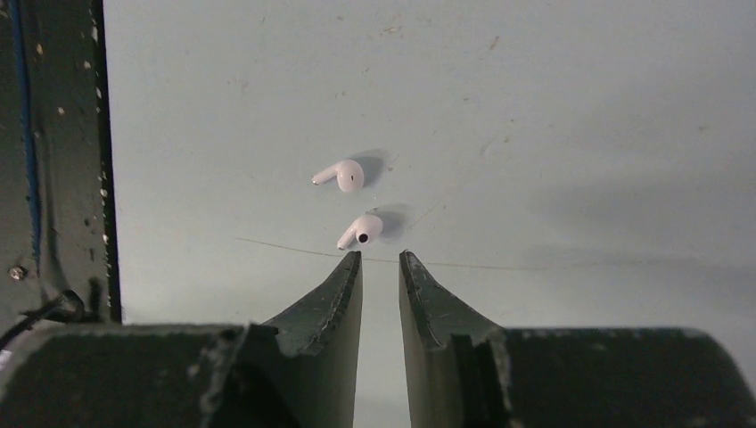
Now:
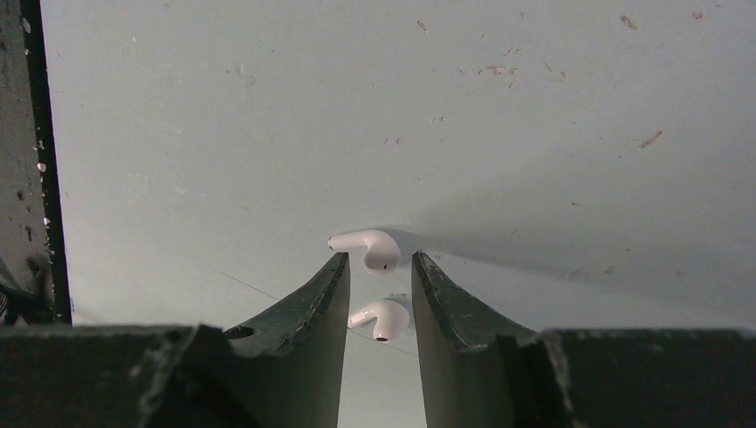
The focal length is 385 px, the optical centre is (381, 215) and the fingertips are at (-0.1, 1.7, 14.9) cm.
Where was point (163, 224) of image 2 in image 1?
[193, 211]
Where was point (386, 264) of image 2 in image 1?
[353, 177]
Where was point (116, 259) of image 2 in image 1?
[158, 254]
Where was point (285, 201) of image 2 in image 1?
[279, 161]
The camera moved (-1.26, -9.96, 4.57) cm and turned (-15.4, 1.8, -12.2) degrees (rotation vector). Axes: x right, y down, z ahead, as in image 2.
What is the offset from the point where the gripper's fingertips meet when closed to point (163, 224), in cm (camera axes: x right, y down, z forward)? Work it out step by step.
Match in image 1: (193, 211)
Lens distortion: small
Without the rotation = (193, 211) rotated by (15.4, -1.8, 12.2) degrees = (184, 60)
Shift in y = 60 - 224 = -164 px
Pixels from centre = 60 - 215 = -155 px
Depth = (focal length × move down - pixels from centre × move ahead) / shift = (385 × (-9.96) - (-155) × 4.57) / (-164) = (-3834.6 - (-708.35)) / (-164) = -3126.25 / (-164) = 19.1 cm
Right of the camera = (x - centre x) × depth / focal length = (163 - 381) × 19.1 / 385 = -10.8 cm
Down from the camera = (y - centre y) × depth / focal length = (224 - 215) × 19.1 / 385 = 0.4 cm
Offset = (right, down, depth) - fingertips = (-10.8, 0.4, 19.1) - (-0.1, 1.7, 14.9) = (-10.7, -1.3, 4.2) cm
If I closed now, would that point be between the fingertips? no
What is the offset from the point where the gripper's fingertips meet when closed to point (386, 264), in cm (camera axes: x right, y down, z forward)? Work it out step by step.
Match in image 1: (353, 177)
Lens distortion: small
Without the rotation = (353, 177) rotated by (15.4, -1.8, 12.2) degrees = (359, 61)
Shift in y = 61 - 264 = -203 px
Pixels from centre = 61 - 215 = -154 px
Depth = (focal length × move down - pixels from centre × move ahead) / shift = (385 × (-9.96) - (-154) × 4.57) / (-203) = (-3834.6 - (-703.78)) / (-203) = -3130.82 / (-203) = 15.4 cm
Right of the camera = (x - centre x) × depth / focal length = (386 - 381) × 15.4 / 385 = 0.2 cm
Down from the camera = (y - centre y) × depth / focal length = (264 - 215) × 15.4 / 385 = 2.0 cm
Offset = (right, down, depth) - fingertips = (0.2, 2.0, 15.4) - (-0.1, 1.7, 14.9) = (0.3, 0.3, 0.5) cm
If I closed now, would that point be between the fingertips? yes
